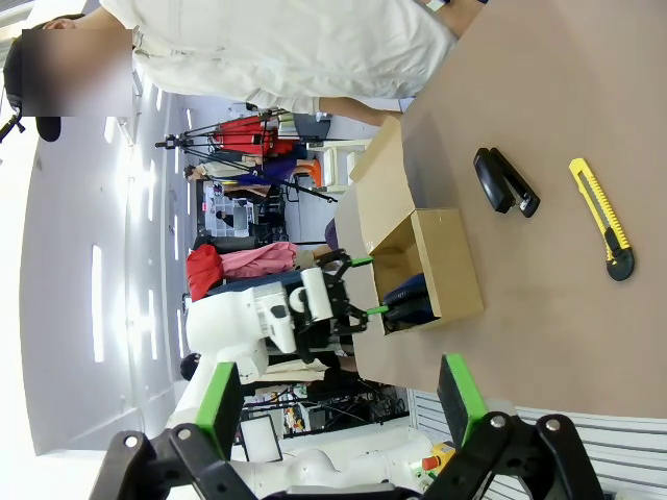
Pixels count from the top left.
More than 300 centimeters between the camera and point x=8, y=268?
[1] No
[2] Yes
1
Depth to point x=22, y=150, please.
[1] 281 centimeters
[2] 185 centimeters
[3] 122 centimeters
2
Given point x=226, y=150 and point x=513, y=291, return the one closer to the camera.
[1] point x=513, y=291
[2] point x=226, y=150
1
